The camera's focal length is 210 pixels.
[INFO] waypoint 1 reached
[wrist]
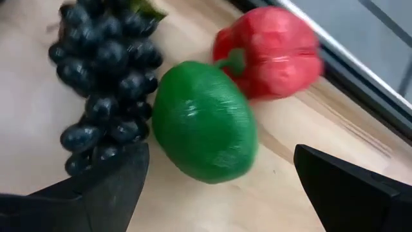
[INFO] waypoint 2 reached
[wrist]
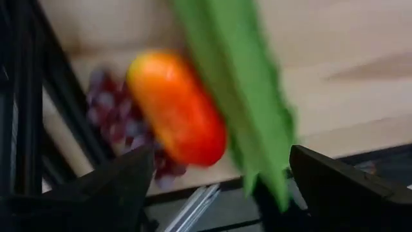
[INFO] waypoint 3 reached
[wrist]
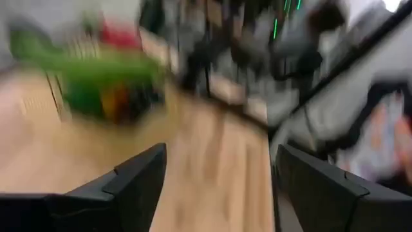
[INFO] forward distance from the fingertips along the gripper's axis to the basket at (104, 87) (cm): 33.3
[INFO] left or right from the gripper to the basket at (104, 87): left
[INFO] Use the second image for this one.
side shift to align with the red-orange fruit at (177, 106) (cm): left by 3.3
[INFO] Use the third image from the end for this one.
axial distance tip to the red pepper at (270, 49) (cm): 6.2
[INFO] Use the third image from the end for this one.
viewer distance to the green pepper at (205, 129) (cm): 12.4
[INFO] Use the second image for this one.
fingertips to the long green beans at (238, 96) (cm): 7.2
